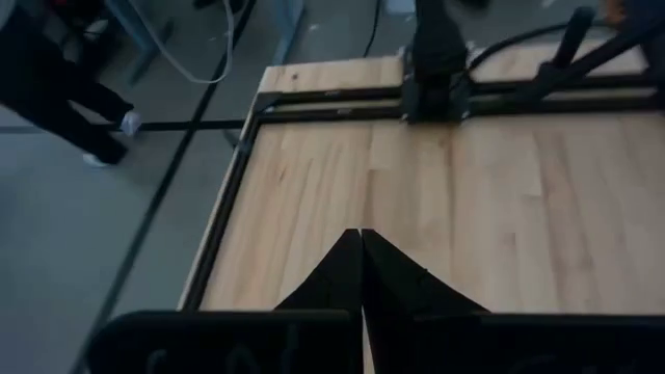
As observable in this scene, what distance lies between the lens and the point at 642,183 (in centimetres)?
51.0

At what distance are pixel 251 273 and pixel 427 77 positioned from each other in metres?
0.443

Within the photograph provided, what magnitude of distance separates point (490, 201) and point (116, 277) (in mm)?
1746

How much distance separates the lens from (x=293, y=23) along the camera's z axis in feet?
8.174

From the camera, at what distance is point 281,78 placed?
31.51 inches

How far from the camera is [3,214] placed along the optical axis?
2.004 m

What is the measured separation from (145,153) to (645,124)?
2.271 metres

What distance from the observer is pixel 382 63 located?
75.8 cm

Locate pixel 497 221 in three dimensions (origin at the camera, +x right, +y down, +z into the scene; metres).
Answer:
(0.252, 0.049, 0.522)

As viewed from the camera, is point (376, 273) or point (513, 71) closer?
point (376, 273)

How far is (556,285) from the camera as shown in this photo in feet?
1.505

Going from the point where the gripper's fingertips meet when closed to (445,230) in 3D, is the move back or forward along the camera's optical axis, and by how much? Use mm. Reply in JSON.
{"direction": "forward", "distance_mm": 422}

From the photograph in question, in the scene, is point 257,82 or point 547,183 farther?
point 257,82

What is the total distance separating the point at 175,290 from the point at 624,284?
1.584 metres

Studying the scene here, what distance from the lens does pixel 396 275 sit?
0.073 metres

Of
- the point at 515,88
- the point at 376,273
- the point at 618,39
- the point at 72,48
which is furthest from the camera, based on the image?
the point at 72,48

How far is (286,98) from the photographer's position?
0.743 m

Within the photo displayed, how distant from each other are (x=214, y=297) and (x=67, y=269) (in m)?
1.670

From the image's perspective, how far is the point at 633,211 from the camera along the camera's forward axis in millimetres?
491

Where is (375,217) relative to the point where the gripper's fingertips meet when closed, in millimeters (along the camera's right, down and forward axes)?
(58, 27, 456)

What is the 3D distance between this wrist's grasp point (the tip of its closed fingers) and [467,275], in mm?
433

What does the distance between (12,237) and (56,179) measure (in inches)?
15.77

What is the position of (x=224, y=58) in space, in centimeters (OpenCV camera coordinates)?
(-81.7, -97.7, 247.9)

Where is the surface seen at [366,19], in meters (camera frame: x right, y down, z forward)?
(0.223, -1.237, 2.415)

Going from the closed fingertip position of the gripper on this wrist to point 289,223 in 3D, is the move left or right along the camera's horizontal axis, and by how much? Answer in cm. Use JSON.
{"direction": "left", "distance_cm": 9.1}

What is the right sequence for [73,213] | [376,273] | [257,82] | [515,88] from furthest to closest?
1. [257,82]
2. [73,213]
3. [515,88]
4. [376,273]

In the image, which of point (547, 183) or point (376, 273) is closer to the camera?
point (376, 273)
